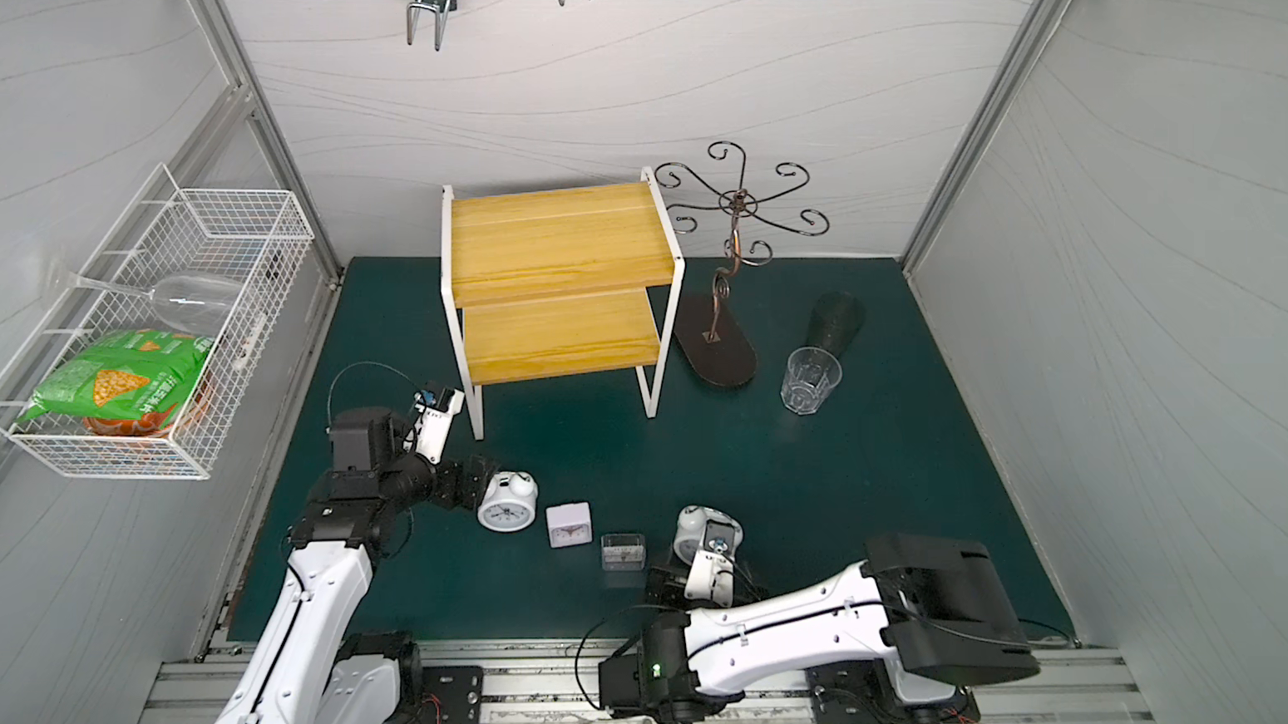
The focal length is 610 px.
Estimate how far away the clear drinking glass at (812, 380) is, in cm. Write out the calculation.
Actual span ≈ 11.3 cm
Edge pixels: (805, 413), (818, 347)
Span in pixels = √((818 − 805)² + (413 − 347)²) = 67 px
Distance = focal length × actual span / span in pixels = 610 × 11.3 / 67 = 102.9 cm
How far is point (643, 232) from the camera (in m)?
0.818
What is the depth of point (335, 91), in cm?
97.5
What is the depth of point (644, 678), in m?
0.556
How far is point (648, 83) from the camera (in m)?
0.961
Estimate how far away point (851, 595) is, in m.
0.455
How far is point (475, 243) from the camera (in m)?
0.795
